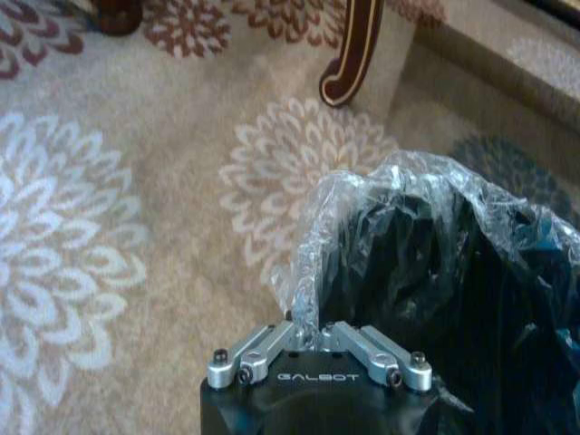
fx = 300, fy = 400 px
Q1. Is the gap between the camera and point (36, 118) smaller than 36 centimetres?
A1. no

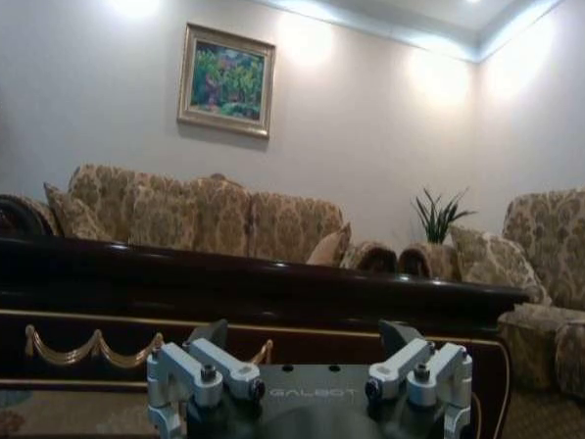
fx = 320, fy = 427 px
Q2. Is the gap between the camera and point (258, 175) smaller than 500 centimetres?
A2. yes

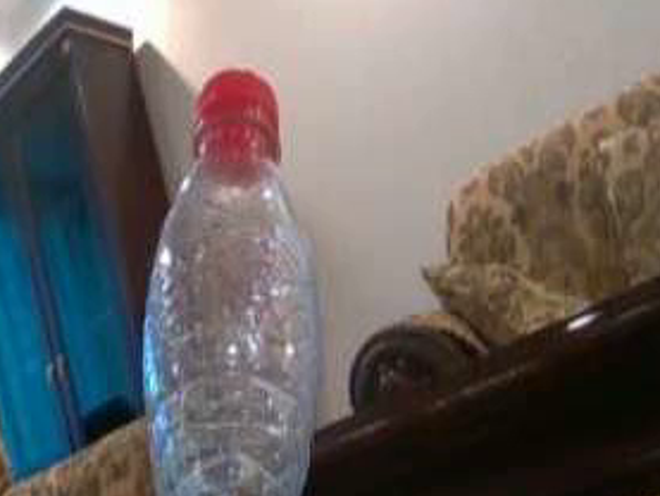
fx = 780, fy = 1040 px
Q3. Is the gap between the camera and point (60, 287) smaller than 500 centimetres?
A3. yes

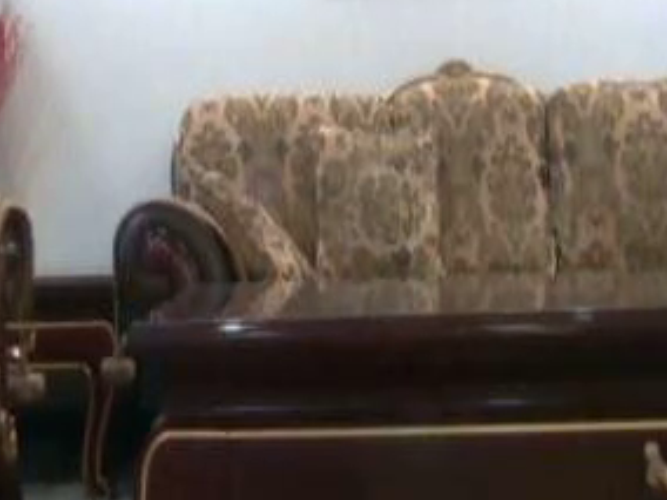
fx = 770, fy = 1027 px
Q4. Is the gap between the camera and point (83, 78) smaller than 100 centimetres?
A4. no

